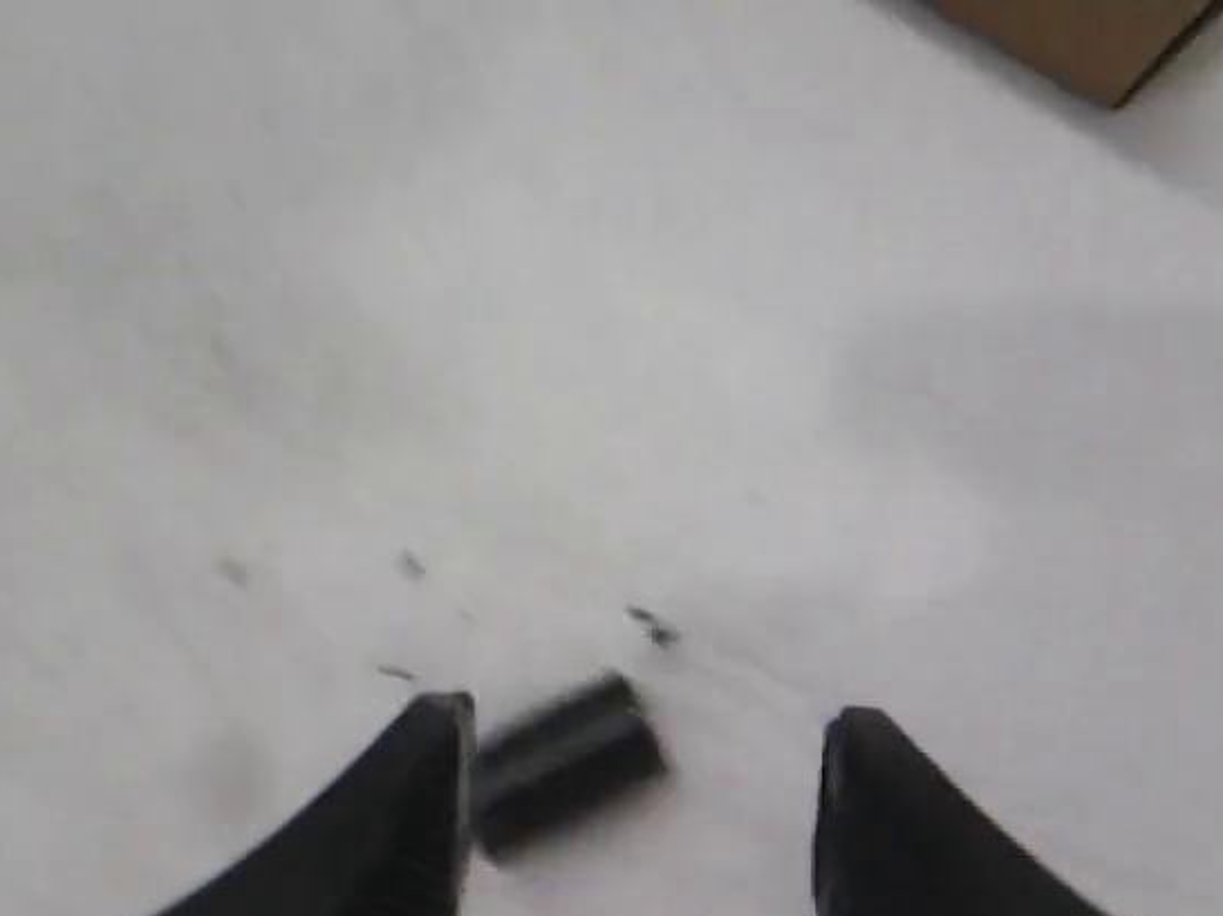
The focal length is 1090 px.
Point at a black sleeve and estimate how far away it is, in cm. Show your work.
Pixel: (567, 762)
Endpoints: (528, 712), (582, 820)
Span in the image = sqrt((582 - 528)^2 + (820 - 712)^2) = 121 px
Actual span ≈ 2.0 cm
Distance = focal length * actual span / span in the image = 1090 * 2.0 / 121 = 18.0 cm
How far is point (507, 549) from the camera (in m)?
0.192
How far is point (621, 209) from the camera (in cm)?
20.1
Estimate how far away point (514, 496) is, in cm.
19.4
